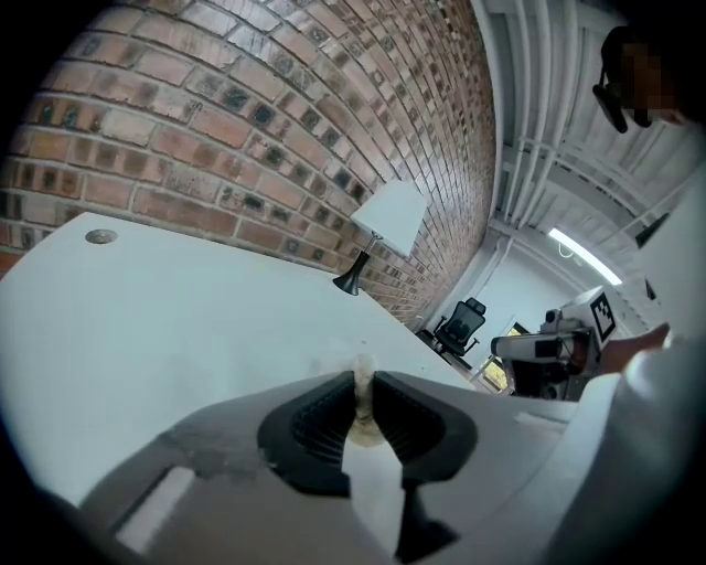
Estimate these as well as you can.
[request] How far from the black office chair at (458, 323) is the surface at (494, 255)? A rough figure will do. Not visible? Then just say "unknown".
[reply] I get 1.6 m.
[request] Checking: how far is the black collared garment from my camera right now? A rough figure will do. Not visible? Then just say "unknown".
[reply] unknown
